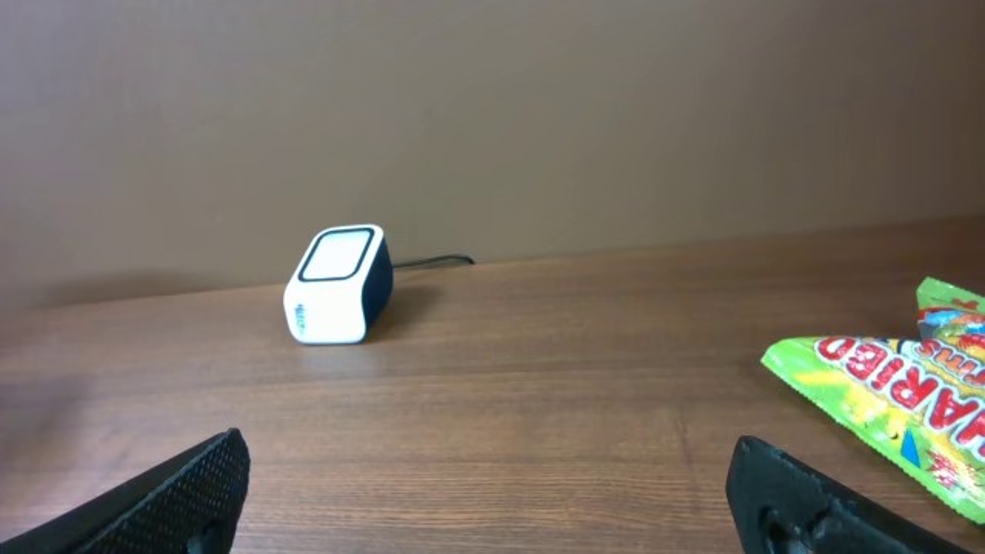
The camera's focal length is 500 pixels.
How far is it, along the gripper's heading, from the fingertips to the candy bag at column 898, row 387 in centimeters? Reply in plain English.

Around 17 cm to go.

how much to nudge the hand left or right for the candy bag at column 898, row 387
I need it in centimeters. Reply in plain English.

24 cm right, more or less.

